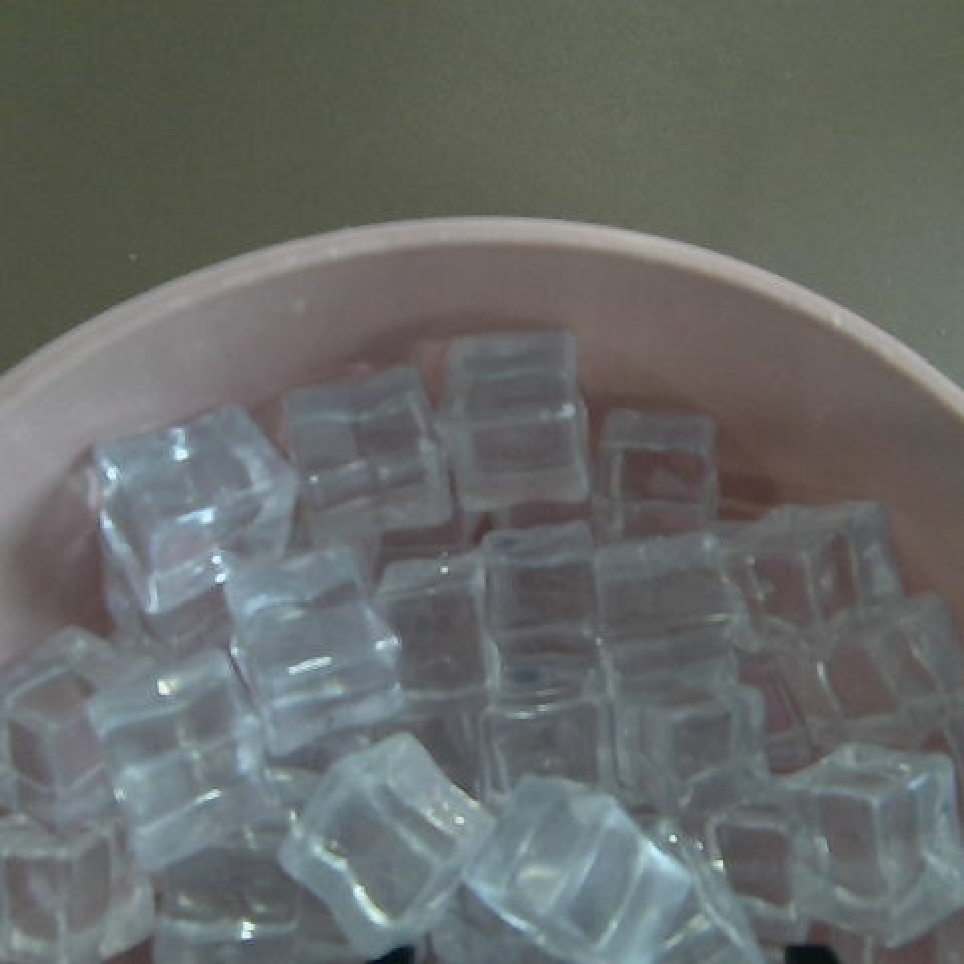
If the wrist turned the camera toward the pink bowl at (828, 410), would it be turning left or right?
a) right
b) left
a)
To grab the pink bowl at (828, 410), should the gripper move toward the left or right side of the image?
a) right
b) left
a)
